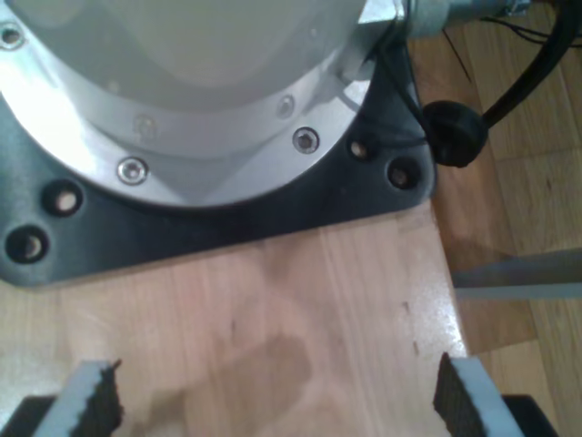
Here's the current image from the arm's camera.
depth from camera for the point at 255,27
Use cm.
Approx. 7.3 centimeters.
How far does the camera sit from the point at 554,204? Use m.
Approx. 1.089 meters.
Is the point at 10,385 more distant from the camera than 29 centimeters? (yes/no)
No.
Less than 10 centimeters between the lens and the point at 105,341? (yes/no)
No.
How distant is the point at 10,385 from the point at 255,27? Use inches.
Approx. 5.8 inches.
